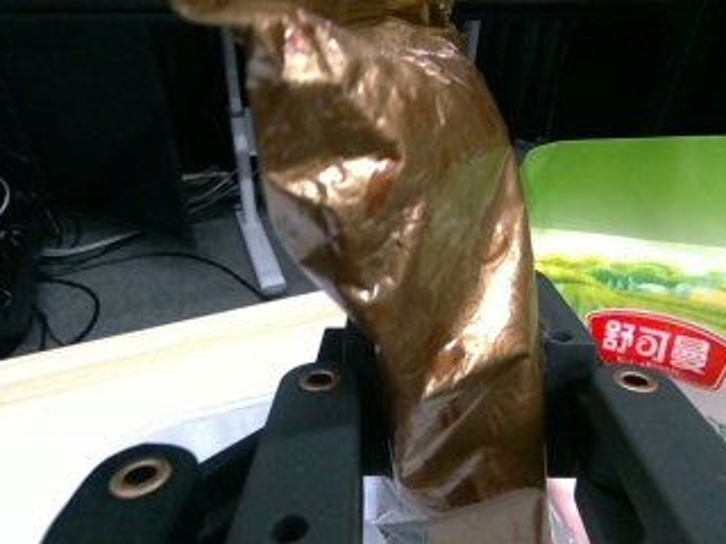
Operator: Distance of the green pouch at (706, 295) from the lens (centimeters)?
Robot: 12.8
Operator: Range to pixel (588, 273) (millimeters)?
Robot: 155
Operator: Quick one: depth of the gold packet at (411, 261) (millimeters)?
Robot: 66
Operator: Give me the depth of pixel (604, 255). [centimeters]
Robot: 15.3
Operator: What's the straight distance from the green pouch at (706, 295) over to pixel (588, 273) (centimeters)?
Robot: 3.5
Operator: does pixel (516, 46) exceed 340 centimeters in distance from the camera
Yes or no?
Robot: No.
